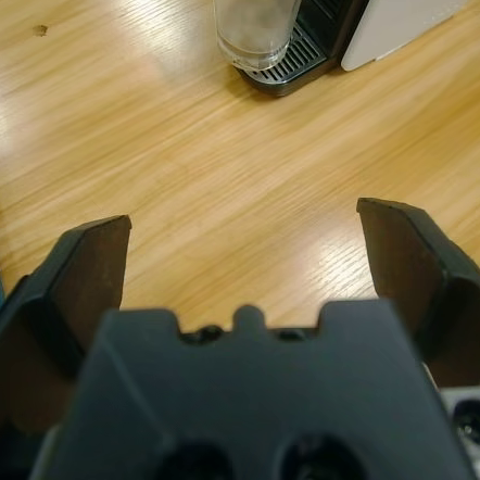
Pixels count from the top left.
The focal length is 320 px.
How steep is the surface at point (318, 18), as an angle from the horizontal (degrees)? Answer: 88
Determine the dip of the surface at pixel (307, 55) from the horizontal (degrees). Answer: 4
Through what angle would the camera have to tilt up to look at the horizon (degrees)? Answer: 76
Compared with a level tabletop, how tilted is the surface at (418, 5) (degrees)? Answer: 89
